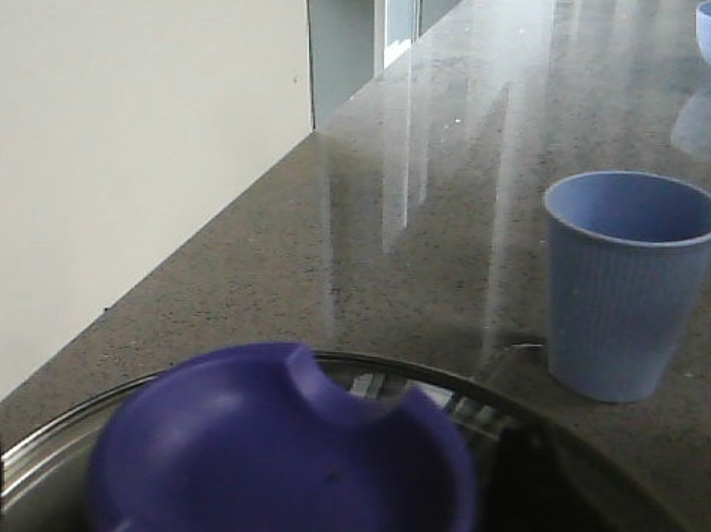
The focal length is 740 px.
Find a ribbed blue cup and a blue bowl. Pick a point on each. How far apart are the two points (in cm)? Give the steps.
Ribbed blue cup: at (617, 289), depth ≈ 36.0 cm
Blue bowl: at (290, 511), depth ≈ 13.2 cm
Difference in the image plane ≈ 17.3 cm
Depth difference = 36.0 - 13.2 = 22.8 cm
Distance = √(difference in the image plane² + depth difference²) = √(17.3² + 22.8²) = 28.6 cm
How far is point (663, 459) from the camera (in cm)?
36.2
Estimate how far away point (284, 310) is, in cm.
49.7
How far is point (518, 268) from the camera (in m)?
0.521
